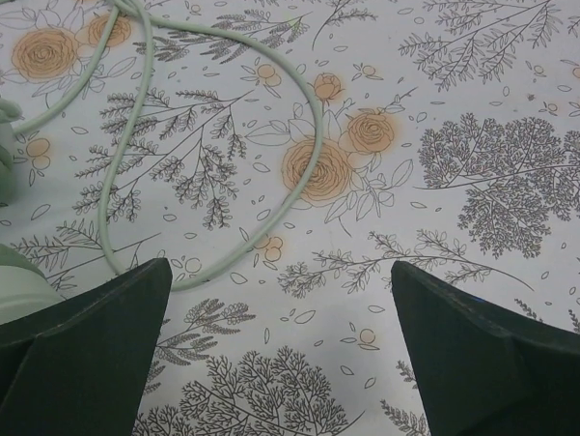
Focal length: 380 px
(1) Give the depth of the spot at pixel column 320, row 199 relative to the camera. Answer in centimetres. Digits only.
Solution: 20.9
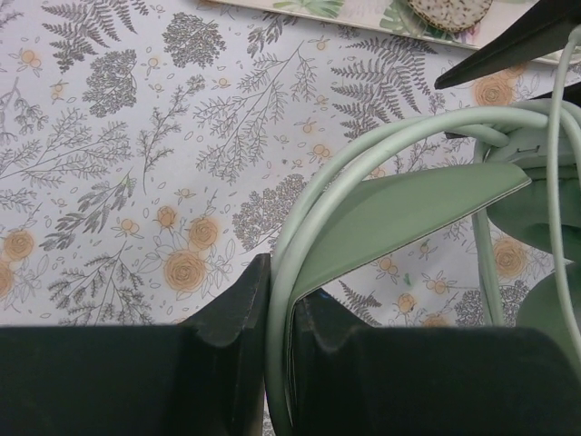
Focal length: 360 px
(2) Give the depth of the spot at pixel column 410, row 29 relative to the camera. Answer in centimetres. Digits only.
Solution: 36.4
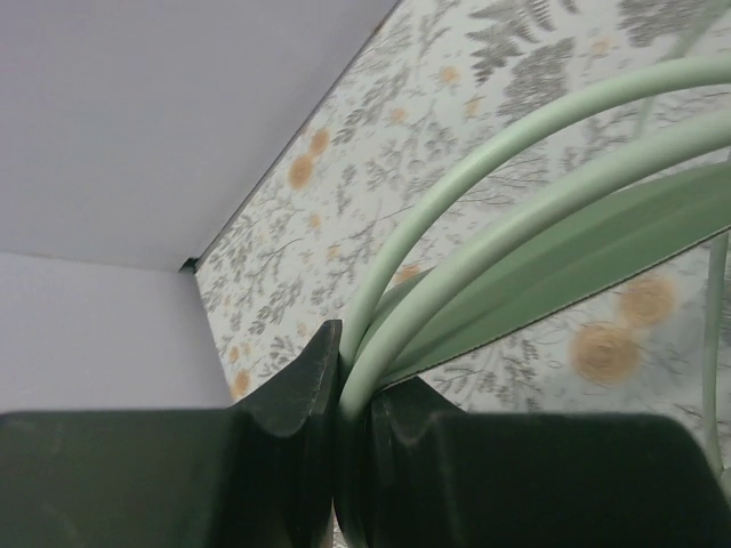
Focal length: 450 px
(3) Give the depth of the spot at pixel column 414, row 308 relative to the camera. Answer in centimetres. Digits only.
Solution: 8.5
